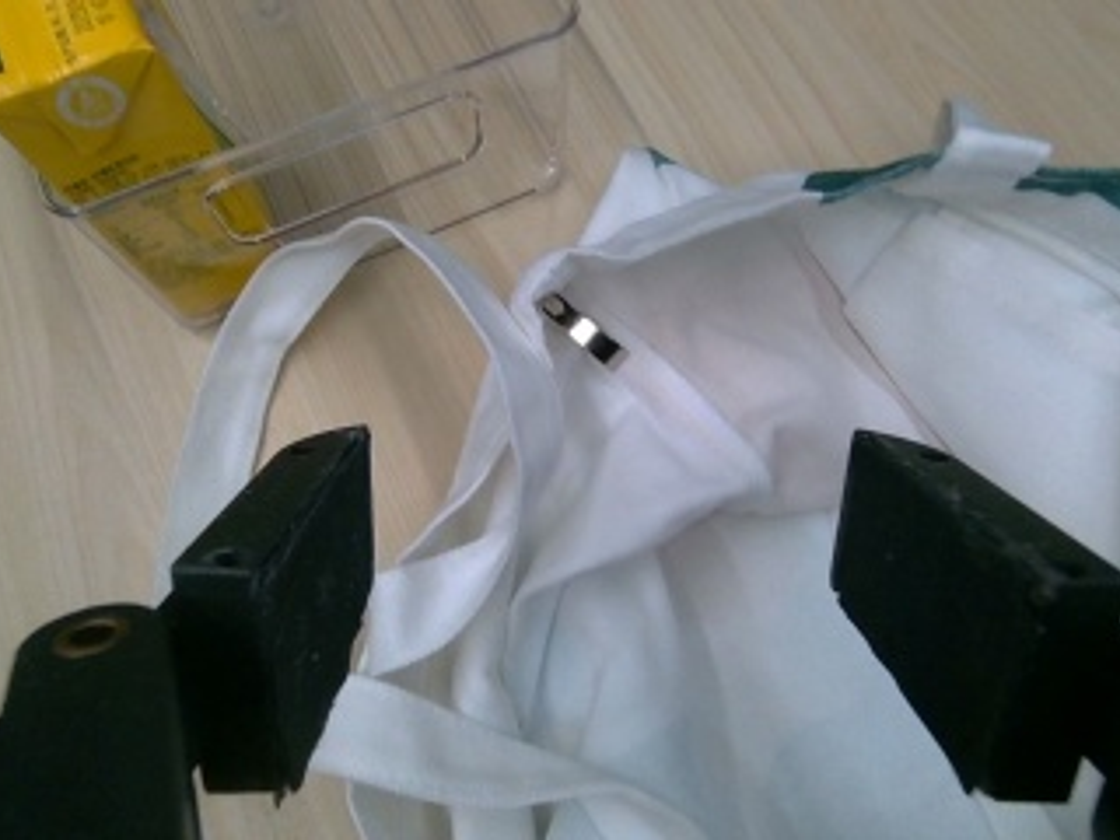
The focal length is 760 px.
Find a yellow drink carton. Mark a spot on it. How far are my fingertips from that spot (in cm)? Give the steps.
Where the fingertips would meet: pixel (591, 464), depth ~ 11.2 cm
Yellow drink carton: pixel (82, 96), depth ~ 17.1 cm
Forward = object depth - fingertip depth = 17.1 - 11.2 = 5.9 cm
Right of the fingertips ~ -11.0 cm
Down from the fingertips ~ -8.0 cm
Distance = sqrt(forward**2 + right**2 + down**2) = sqrt(5.9**2 + (-11.0)**2 + (-8.0)**2) = 14.8 cm
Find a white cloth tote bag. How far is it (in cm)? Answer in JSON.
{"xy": [621, 684], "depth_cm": 21.7}
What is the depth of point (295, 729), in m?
0.073
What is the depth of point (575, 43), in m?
0.312
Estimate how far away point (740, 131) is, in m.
0.298
